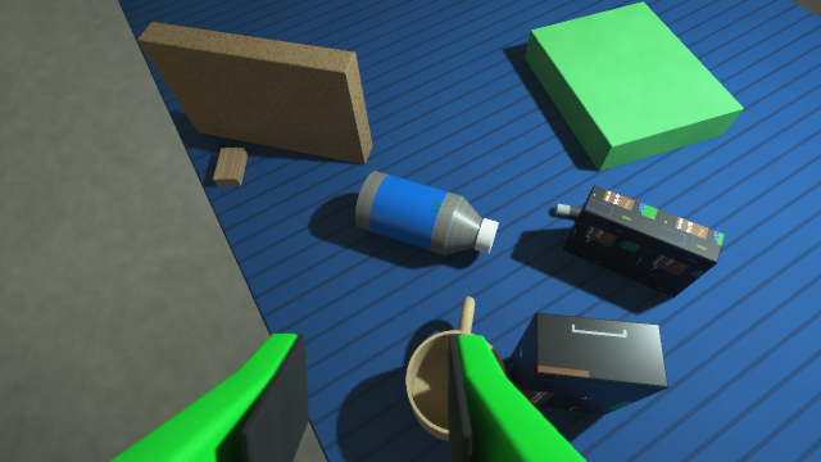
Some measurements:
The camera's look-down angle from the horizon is 60 deg.
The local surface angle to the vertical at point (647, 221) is 90 deg.
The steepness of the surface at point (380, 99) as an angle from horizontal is 0 deg.
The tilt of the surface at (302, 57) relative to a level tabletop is 0 deg.
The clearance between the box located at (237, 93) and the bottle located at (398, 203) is 4.3 centimeters.
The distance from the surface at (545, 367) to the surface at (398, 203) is 19.1 centimeters.
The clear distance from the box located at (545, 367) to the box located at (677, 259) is 8.8 centimeters.
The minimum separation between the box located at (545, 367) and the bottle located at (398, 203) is 8.6 centimeters.
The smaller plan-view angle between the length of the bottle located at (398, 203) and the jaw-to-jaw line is 21 deg.
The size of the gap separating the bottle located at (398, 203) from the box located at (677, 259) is 6.4 centimeters.
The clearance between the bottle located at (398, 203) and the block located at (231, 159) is 14.8 centimeters.
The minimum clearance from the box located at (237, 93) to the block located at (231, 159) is 1.7 centimeters.
